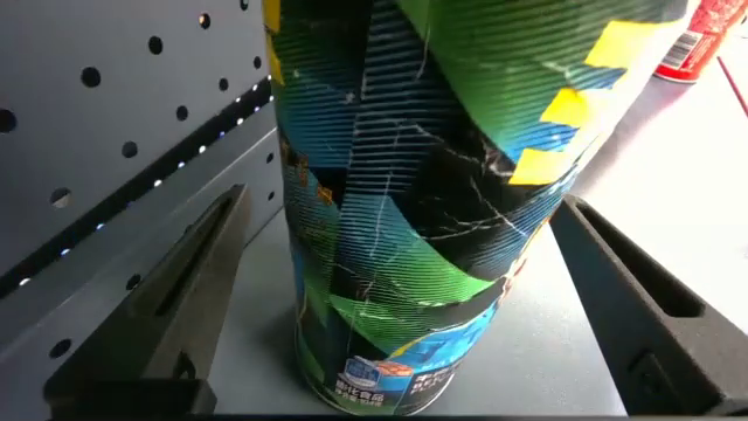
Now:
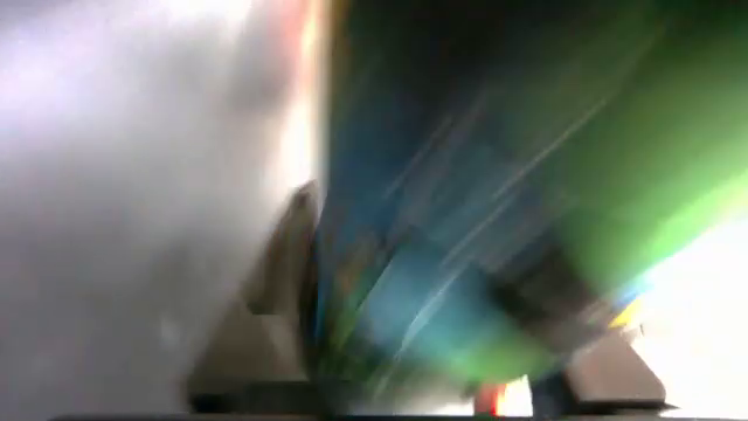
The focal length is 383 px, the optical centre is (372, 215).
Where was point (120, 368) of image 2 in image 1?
out of view
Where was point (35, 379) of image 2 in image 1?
out of view
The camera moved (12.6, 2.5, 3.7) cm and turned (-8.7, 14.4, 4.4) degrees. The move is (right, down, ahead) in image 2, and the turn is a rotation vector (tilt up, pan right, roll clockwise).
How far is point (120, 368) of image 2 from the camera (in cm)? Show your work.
Match in image 1: out of view, so can't triangulate
Depth by eye ≈ 12.1 cm
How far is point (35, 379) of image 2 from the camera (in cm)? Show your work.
Match in image 1: out of view, so can't triangulate
Depth by eye ≈ 11.3 cm
